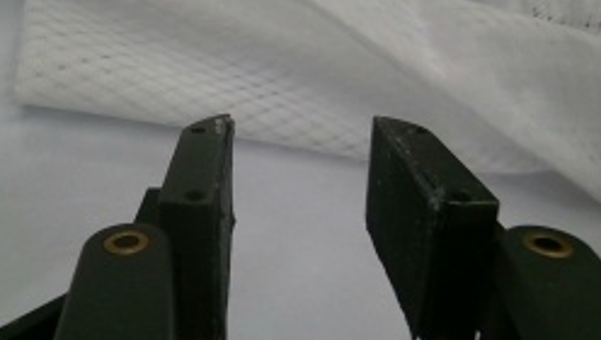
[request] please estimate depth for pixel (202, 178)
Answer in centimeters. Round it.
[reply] 8
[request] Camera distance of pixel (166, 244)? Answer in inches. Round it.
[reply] 3
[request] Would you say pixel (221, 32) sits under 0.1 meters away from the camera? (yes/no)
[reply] No.
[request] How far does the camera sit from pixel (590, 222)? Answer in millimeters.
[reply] 257
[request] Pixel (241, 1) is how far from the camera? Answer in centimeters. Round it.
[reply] 18
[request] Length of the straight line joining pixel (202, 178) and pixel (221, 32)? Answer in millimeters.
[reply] 112
